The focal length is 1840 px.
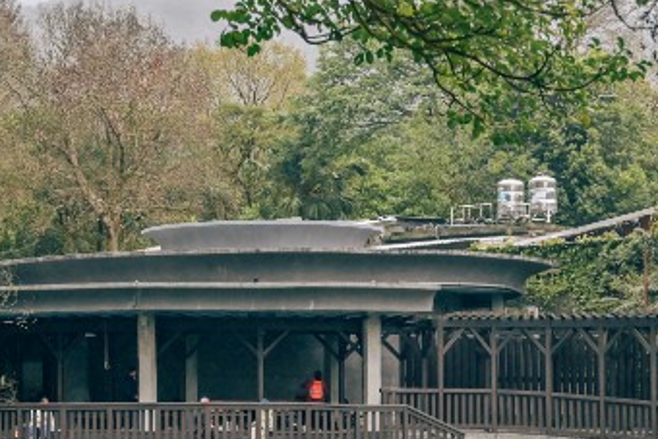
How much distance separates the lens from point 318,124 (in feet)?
223

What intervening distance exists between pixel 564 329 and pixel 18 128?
27507 millimetres

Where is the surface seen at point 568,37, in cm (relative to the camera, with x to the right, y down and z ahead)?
(196, -149, 1512)

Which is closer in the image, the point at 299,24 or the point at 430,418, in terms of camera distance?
the point at 299,24

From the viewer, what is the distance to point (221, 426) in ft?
134

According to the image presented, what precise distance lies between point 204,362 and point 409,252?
597 cm

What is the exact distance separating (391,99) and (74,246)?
45.0ft

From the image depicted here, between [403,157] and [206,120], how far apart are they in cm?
739

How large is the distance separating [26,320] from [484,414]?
11295 mm

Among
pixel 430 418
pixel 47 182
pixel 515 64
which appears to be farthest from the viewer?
pixel 47 182

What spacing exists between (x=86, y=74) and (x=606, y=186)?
1819 cm

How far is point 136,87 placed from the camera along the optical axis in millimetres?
62368

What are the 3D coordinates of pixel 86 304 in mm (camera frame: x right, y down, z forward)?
(-5578, 1961, 42637)

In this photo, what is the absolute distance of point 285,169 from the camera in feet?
225

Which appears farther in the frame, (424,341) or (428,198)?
(428,198)

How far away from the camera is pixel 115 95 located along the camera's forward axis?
204ft

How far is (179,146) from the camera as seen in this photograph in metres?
66.2

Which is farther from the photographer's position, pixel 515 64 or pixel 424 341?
pixel 424 341

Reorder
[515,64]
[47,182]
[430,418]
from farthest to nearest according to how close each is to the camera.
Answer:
[47,182], [430,418], [515,64]

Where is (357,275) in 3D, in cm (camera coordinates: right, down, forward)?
(67, 134, 4402)

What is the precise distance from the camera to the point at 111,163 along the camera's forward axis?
63.6 meters

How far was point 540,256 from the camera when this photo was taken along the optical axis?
55.3 m

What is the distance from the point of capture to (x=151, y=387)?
142ft
